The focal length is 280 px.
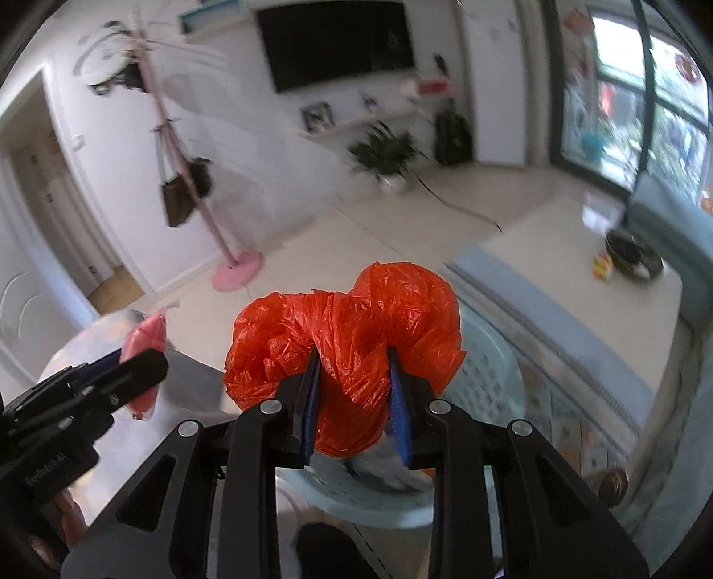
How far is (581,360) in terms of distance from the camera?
0.443 m

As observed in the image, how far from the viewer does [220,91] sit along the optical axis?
1138 millimetres

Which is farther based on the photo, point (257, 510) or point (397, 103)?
point (397, 103)

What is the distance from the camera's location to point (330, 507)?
0.599 feet

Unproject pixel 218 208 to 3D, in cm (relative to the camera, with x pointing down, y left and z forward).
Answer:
(-52.6, 89.5, 157.2)

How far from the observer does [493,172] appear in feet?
6.601

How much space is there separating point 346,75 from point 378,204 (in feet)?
3.116

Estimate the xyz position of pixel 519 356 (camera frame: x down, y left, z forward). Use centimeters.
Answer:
(14.4, -35.0, 50.5)

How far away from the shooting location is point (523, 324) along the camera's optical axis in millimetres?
557

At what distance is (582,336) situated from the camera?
48.3 cm

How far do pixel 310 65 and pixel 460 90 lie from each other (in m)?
1.409

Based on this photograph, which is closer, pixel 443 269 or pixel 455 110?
pixel 443 269

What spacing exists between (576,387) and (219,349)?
1.386 m

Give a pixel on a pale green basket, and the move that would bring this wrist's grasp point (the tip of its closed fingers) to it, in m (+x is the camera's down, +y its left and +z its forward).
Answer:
[490,379], offset (0.068, -0.155, 0.151)

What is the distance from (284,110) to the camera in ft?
4.613

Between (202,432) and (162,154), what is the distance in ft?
5.136

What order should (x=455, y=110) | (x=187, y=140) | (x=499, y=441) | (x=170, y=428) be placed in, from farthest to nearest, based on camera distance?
(x=455, y=110) → (x=187, y=140) → (x=170, y=428) → (x=499, y=441)

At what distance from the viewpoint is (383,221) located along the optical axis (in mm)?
1714
